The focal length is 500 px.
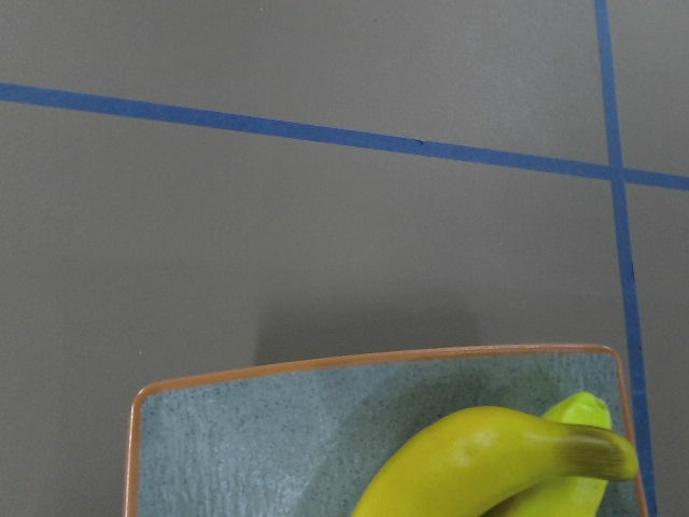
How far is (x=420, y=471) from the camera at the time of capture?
0.189 m

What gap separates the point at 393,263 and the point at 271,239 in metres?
0.069

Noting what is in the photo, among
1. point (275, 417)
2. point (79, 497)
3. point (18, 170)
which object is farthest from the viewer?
point (18, 170)

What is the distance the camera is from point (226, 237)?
267 millimetres

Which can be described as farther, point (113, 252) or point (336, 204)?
point (336, 204)

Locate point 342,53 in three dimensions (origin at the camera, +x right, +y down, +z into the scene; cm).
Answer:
(-0.1, -12.6, 30.5)

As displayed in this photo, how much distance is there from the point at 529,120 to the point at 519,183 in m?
0.045

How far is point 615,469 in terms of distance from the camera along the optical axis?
0.189 m

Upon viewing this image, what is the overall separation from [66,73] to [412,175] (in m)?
0.199

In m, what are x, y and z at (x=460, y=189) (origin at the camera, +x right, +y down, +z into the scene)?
(0.070, -0.043, 0.301)

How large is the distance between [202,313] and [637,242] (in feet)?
0.888

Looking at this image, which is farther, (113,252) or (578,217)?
(578,217)

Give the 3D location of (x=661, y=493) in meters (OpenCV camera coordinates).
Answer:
(0.183, 0.134, 0.286)

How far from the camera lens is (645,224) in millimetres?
323

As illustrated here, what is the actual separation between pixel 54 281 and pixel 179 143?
0.311ft

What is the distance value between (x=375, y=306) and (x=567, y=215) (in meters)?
0.139

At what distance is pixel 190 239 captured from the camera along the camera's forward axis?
10.35 inches

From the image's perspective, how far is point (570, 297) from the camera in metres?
0.301

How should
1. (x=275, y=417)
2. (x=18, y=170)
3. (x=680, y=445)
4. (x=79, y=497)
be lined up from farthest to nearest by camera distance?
(x=680, y=445)
(x=18, y=170)
(x=79, y=497)
(x=275, y=417)

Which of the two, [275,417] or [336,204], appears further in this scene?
[336,204]

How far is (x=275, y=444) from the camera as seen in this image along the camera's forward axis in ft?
0.647

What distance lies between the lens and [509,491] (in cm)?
18.8

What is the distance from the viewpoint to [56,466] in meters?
0.229
